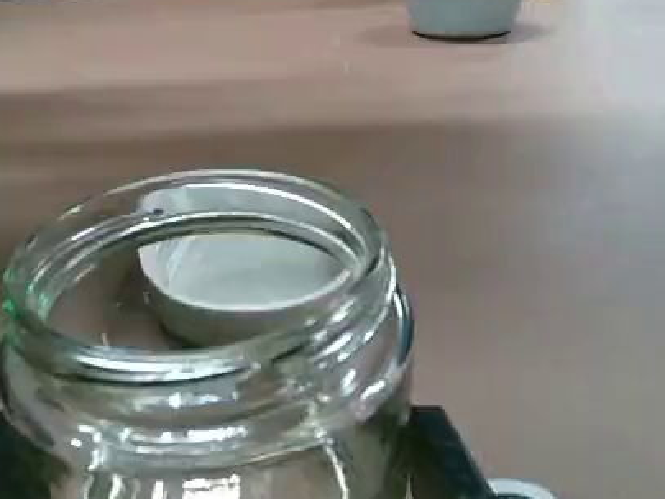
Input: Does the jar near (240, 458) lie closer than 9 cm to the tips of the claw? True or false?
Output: True.
